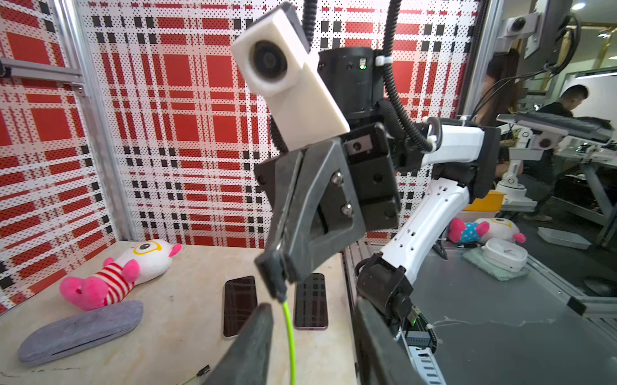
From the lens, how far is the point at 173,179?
685 millimetres

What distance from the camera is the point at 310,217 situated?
4.22 inches

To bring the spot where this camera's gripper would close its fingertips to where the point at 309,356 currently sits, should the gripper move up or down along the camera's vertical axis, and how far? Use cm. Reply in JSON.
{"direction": "down", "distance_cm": 22.9}

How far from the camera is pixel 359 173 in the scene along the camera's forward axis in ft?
0.49

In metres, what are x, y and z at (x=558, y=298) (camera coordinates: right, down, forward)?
(0.602, 0.249, 0.528)

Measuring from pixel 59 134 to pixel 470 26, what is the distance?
1.06m

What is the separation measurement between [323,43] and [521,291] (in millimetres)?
776

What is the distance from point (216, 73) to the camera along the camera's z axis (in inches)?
23.01

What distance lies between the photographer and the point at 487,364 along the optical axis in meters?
0.38

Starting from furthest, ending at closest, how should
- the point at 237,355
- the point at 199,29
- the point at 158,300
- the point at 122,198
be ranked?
the point at 122,198, the point at 199,29, the point at 158,300, the point at 237,355

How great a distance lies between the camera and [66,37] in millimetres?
533

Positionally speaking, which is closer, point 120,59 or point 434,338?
point 434,338

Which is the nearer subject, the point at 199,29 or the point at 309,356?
the point at 309,356

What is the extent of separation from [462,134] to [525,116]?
26.6cm

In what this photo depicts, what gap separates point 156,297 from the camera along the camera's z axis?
1.608 feet

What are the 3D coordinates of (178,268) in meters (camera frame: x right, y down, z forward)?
(-0.356, 0.197, 0.577)

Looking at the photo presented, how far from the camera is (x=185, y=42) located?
0.56m

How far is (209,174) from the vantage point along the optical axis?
0.68 meters

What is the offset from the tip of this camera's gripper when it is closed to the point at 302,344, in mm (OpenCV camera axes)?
(-18, 222, 311)

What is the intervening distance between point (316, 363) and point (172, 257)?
409mm

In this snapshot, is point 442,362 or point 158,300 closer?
point 442,362

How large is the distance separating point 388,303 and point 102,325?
1.654 ft

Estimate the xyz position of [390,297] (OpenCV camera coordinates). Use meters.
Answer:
(0.126, 0.162, 0.349)

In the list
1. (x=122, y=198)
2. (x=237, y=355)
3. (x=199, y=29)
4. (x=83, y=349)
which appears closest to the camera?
(x=237, y=355)

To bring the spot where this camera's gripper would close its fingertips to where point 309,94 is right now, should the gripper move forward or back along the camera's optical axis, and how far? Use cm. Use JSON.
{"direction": "forward", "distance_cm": 4.0}

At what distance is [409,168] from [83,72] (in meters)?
0.82

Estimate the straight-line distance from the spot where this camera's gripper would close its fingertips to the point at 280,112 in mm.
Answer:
113
